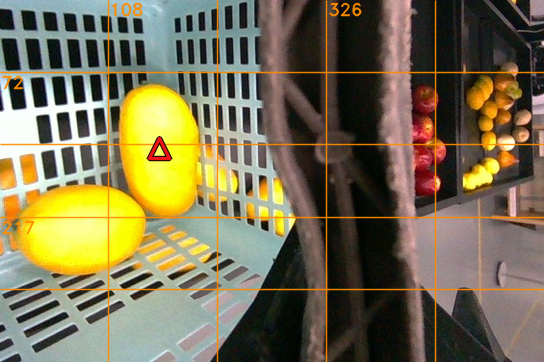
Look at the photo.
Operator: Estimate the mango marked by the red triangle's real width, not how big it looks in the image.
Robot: 6.0 cm
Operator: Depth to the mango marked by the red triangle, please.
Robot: 28.0 cm
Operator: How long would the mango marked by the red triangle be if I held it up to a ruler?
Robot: 10.1 cm
